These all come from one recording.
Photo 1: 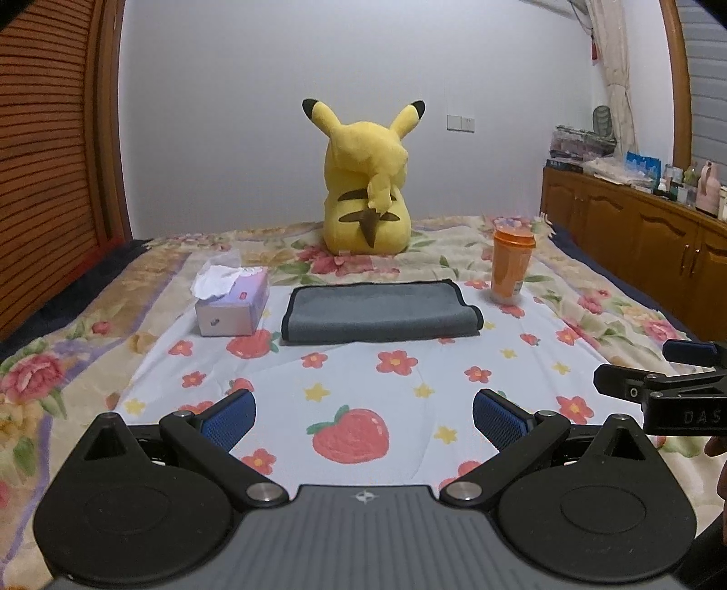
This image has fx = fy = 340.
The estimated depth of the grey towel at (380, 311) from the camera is 52.3 cm.
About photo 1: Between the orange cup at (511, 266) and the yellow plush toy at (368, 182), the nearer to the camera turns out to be the orange cup.
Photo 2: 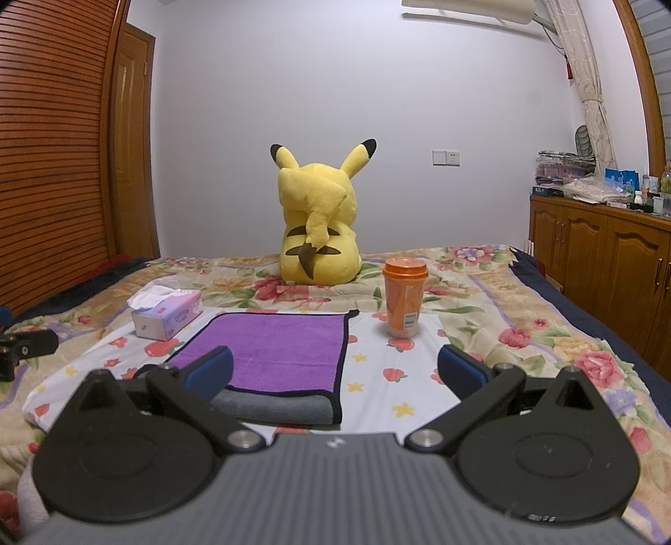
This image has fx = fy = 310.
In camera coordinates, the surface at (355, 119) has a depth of 165.3 cm.
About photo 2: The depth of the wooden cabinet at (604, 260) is 98.2 cm.
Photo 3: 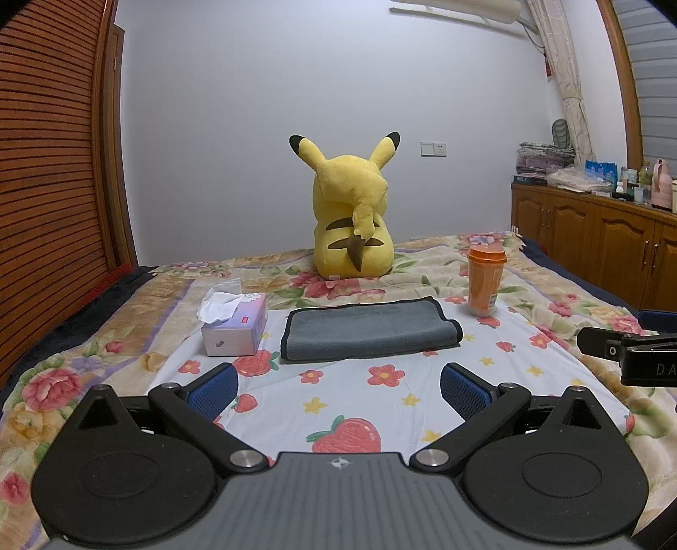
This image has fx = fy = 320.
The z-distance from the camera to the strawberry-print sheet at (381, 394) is 39.9 cm.
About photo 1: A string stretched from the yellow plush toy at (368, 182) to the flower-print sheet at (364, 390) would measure 55.8 cm.
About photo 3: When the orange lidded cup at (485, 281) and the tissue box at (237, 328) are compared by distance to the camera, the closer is the tissue box.
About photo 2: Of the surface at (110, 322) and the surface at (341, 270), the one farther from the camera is the surface at (341, 270).
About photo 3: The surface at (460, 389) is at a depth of 11.7 cm.
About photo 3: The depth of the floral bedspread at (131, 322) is 61.0 cm.
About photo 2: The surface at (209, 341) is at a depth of 52.6 cm.
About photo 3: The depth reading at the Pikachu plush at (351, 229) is 84.3 cm.
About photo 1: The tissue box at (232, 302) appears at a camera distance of 46.1 cm.
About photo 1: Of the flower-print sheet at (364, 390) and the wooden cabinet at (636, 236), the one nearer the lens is the flower-print sheet.
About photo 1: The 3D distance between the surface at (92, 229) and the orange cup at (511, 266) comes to 104.5 cm.
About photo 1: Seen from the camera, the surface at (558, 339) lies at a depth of 48.1 cm.
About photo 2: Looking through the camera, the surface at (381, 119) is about 164.1 cm away.
